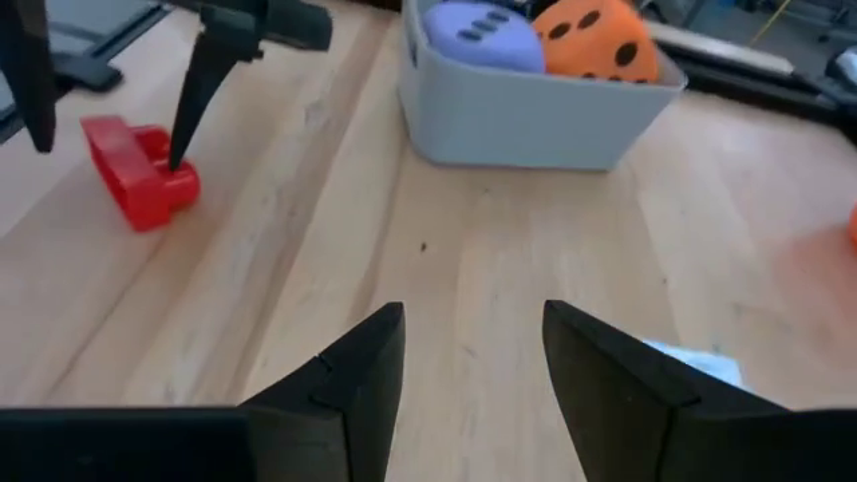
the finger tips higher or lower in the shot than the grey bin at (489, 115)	lower
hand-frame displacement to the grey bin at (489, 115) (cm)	right: 3 / up: 3 / forward: 20
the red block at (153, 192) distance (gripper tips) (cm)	19
